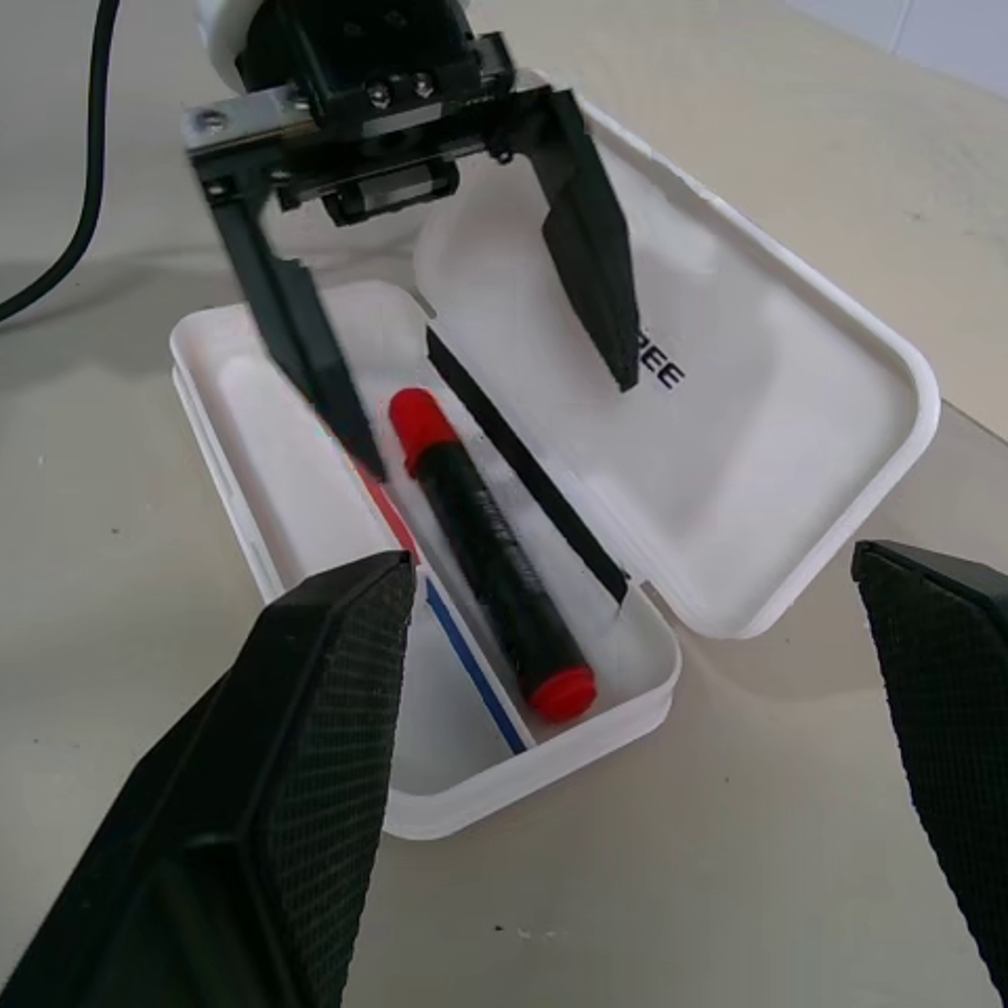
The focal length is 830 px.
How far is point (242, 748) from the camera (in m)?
0.063
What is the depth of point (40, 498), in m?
0.252
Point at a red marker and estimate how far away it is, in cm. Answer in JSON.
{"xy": [553, 673], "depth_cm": 21.0}
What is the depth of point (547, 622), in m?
0.220
